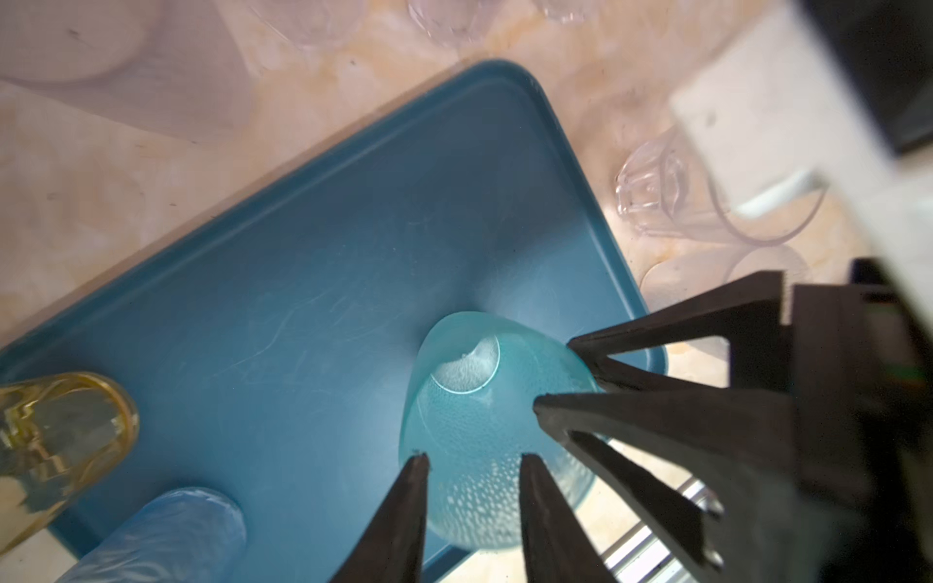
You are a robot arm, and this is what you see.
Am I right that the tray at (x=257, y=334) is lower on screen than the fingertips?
No.
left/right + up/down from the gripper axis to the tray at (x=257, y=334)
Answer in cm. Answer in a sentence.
Move the gripper 13.6 cm to the left and 3.1 cm down.
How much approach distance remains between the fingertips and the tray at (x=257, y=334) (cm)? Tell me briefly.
11.1 cm ahead.
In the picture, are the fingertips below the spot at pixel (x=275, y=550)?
No.
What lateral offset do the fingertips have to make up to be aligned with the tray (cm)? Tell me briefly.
Something like 13.6 cm to the left.
